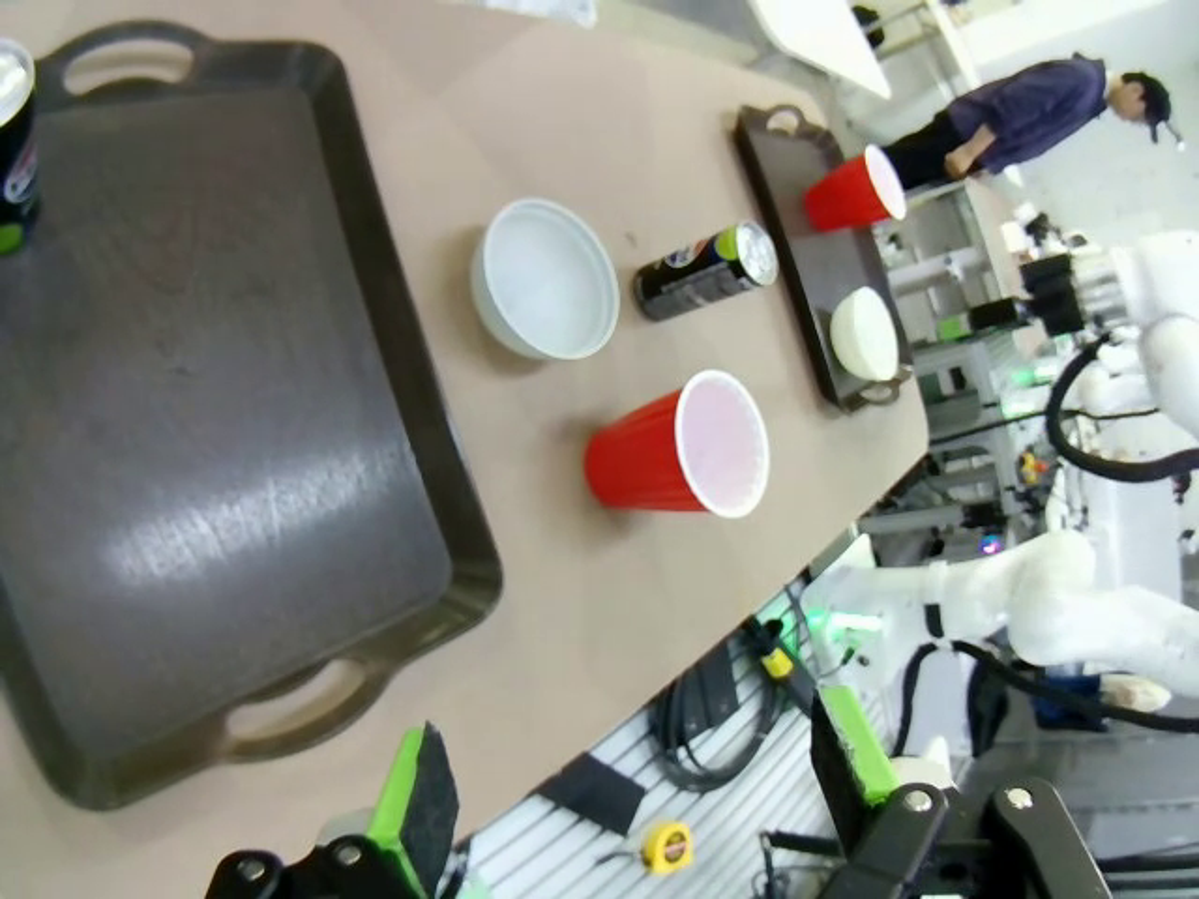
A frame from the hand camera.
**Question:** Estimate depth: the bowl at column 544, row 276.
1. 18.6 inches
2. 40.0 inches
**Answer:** 1. 18.6 inches

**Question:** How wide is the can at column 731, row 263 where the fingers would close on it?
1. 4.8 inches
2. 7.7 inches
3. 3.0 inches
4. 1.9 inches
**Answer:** 4. 1.9 inches

